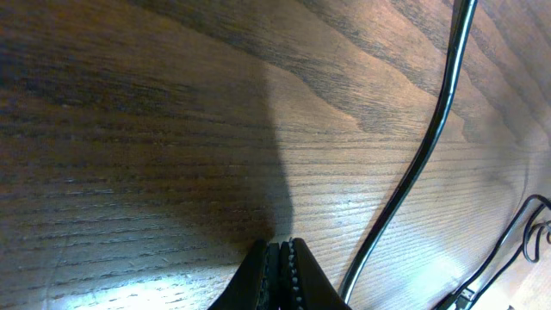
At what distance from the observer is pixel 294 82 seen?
0.242ft

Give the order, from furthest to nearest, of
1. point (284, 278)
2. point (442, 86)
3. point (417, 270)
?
point (417, 270)
point (442, 86)
point (284, 278)

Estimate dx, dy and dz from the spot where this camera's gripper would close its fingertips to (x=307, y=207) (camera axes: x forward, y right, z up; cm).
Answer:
(0.5, 1.2, 1.5)

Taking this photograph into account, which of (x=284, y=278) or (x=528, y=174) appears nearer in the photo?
(x=284, y=278)

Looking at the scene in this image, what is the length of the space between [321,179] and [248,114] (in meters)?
0.040

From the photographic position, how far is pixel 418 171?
13.0 cm

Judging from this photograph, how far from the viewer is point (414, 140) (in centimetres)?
12.0

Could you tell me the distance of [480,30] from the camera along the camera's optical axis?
0.364 feet

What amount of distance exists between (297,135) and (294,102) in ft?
0.035

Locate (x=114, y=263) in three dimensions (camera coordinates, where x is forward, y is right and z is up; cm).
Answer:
(6.8, -4.0, -2.7)

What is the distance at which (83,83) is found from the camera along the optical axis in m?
0.049

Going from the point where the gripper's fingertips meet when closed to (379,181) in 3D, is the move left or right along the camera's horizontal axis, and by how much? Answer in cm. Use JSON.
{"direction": "right", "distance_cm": 4.4}

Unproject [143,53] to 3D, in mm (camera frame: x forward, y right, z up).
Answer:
(52, -25, 19)

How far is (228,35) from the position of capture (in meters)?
0.059

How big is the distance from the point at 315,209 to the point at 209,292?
0.046 m

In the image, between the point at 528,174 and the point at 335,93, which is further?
the point at 528,174

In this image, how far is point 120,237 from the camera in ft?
0.217

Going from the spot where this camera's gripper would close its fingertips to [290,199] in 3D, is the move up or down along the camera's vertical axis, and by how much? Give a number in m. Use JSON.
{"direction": "up", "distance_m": 0.019}

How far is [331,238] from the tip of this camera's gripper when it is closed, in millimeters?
33

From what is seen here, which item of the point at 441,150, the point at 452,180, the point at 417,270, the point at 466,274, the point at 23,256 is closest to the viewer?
the point at 23,256

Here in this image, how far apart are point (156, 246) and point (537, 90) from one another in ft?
0.762

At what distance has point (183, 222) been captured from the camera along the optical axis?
0.074 m

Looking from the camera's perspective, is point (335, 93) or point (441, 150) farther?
point (441, 150)

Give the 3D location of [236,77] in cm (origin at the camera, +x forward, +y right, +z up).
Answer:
(6.4, -1.0, 1.8)

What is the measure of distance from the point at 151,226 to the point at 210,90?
0.120 feet

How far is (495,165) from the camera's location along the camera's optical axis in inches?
7.73

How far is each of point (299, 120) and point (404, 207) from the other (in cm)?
9.5
